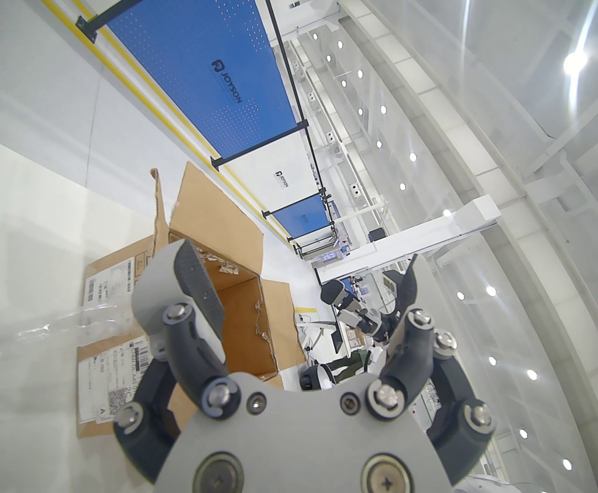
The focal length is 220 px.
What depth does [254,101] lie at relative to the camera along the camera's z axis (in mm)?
2023

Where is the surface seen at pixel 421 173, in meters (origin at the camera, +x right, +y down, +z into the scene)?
(3.197, -1.998, 6.012)

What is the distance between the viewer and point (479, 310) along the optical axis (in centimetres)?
552.0

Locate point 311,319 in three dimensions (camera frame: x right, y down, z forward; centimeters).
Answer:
(15.6, 143.6, 438.2)

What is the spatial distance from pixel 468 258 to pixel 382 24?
7044 mm

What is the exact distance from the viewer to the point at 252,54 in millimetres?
1678

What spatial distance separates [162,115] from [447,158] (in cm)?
591.1

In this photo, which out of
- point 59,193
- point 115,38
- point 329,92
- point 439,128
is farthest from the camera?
point 329,92

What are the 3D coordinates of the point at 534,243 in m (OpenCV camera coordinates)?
(4.389, -0.050, 3.982)

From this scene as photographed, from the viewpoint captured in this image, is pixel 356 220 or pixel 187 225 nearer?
pixel 187 225

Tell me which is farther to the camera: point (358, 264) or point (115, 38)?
point (358, 264)

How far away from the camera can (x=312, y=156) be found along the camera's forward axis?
2.867 m

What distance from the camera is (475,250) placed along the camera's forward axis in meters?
5.381

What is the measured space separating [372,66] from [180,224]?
8.482 meters

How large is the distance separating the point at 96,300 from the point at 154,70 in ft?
6.947

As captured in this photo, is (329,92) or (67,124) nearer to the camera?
(67,124)

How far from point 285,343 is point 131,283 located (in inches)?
15.15

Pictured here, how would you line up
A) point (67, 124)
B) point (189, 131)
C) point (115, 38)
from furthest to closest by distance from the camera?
point (189, 131) → point (115, 38) → point (67, 124)

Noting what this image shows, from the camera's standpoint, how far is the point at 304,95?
7506mm

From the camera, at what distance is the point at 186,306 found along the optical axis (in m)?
0.082

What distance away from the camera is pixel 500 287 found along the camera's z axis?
489.8cm

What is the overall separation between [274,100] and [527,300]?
6.080 meters

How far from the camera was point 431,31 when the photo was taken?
484.1 cm
